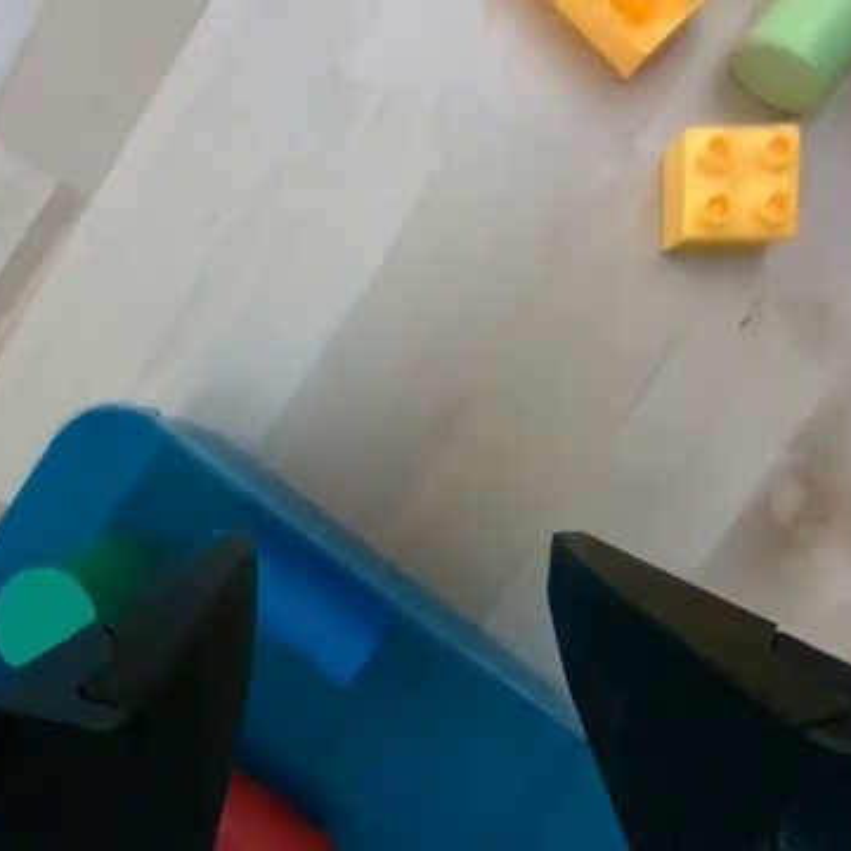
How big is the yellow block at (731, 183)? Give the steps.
Actual size ≈ 3.3 cm
Opposite edges: (731, 128), (731, 244)
Size in pixels = 244 - 128 = 116 px
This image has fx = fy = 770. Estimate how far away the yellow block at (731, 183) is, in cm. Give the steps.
Distance = focal length * actual size / size in pixels = 770 * 3.3 / 116 = 21.9 cm
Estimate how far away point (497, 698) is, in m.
0.26
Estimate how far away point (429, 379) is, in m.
0.25
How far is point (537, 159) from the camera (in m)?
0.24
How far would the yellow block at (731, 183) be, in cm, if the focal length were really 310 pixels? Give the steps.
Distance = focal length * actual size / size in pixels = 310 * 3.3 / 116 = 8.8 cm
